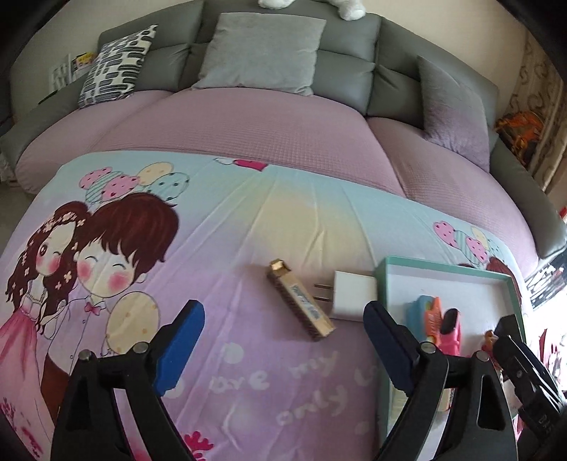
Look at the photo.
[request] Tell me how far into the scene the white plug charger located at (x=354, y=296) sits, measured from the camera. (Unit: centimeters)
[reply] 18
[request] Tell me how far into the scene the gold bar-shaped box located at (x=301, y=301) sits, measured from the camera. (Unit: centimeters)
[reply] 18
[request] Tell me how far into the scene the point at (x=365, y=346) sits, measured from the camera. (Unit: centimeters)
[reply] 18
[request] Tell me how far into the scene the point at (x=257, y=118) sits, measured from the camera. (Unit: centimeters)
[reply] 42
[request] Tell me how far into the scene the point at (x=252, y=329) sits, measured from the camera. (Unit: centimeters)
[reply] 17
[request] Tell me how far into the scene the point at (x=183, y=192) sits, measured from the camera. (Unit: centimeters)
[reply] 25
